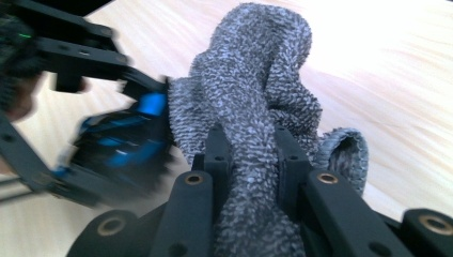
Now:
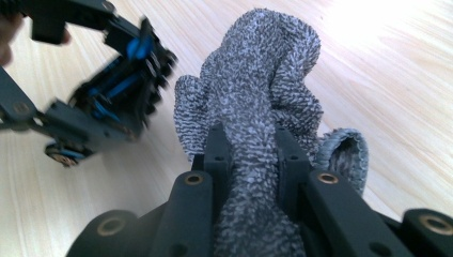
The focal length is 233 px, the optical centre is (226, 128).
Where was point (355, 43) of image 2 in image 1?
[323, 40]
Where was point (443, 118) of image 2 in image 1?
[406, 95]
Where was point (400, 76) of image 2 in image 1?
[365, 64]
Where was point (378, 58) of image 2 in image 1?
[345, 50]
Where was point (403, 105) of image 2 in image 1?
[370, 88]
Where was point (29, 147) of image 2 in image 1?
hidden
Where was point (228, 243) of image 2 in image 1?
on the gripper
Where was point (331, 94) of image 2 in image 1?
[305, 86]
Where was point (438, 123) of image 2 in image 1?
[402, 101]
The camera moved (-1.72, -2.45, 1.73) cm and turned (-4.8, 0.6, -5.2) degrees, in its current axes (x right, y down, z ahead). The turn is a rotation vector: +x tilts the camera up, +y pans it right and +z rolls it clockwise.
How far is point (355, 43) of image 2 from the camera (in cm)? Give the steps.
Match in image 1: (323, 40)
Lens distortion: small
With the camera's turn undone = (323, 40) rotated by (4.8, -0.6, 5.2) degrees = (332, 27)
Disparity in x = 332 - 355 = -23 px
Pixels from centre = 332 - 226 = 106 px
Depth = (focal length * move right - pixels from centre * move ahead) / disparity = (233 * (-1.72) - 106 * 1.73) / (-23) = (-400.76 - 183.38) / (-23) = -584.14 / (-23) = 25.4 cm
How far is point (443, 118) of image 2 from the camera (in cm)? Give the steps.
Match in image 1: (406, 95)
Lens distortion: small
With the camera's turn undone = (406, 95) rotated by (4.8, -0.6, 5.2) degrees = (407, 92)
Disparity in x = 407 - 443 = -36 px
Pixels from centre = 407 - 226 = 181 px
Depth = (focal length * move right - pixels from centre * move ahead) / disparity = (233 * (-1.72) - 181 * 1.73) / (-36) = (-400.76 - 313.13) / (-36) = -713.89 / (-36) = 19.8 cm
